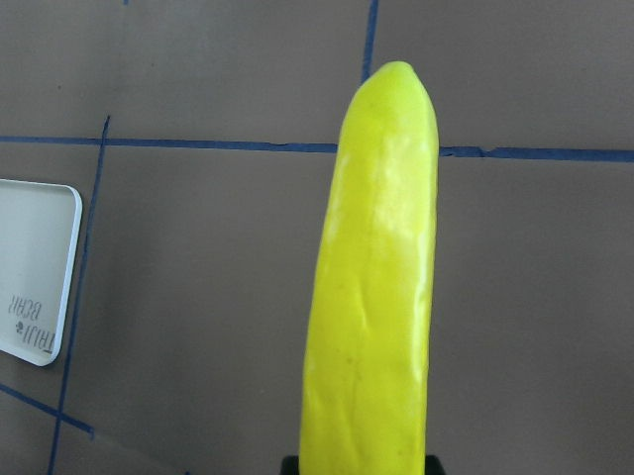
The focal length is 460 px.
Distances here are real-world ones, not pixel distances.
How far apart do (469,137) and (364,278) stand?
34.5cm

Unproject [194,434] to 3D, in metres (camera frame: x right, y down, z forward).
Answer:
(-0.146, 0.236, 0.543)

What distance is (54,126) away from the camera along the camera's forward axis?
0.723m

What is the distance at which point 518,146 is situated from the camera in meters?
0.412

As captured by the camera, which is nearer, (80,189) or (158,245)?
(158,245)

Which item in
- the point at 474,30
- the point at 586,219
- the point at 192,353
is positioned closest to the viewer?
the point at 586,219

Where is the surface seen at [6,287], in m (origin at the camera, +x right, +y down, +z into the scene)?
(-0.504, 0.083, 0.738)

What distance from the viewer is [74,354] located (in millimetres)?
651

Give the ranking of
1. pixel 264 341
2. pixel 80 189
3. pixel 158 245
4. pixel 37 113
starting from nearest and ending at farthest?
pixel 264 341 → pixel 158 245 → pixel 80 189 → pixel 37 113

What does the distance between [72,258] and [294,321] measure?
1.244ft

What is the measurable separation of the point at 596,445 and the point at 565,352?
74 mm

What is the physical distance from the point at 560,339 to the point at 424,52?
298mm

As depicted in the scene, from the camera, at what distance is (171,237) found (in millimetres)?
589

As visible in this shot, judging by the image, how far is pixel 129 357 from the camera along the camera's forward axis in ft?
1.976

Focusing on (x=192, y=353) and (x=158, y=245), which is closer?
(x=192, y=353)

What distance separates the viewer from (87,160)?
2.228 feet

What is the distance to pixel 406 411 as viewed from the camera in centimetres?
12.3

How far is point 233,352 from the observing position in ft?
1.737

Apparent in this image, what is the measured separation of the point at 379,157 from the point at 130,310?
1.821ft

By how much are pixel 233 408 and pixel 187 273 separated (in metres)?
0.171

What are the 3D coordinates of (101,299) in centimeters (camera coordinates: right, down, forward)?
(-30.2, 8.8, 63.8)

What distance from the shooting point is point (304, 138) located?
1.685 ft

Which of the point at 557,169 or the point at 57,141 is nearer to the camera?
the point at 557,169
